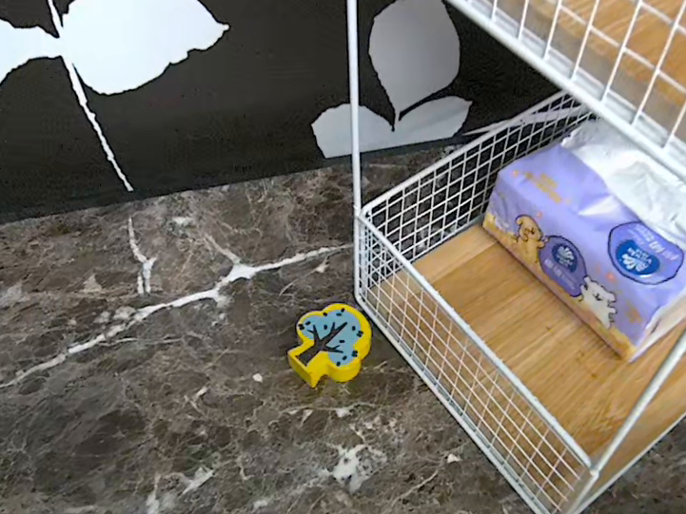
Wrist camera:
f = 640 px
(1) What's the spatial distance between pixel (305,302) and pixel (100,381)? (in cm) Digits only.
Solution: 14.3
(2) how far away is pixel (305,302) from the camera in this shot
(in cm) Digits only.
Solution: 45.5
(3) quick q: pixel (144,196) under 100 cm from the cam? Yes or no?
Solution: yes
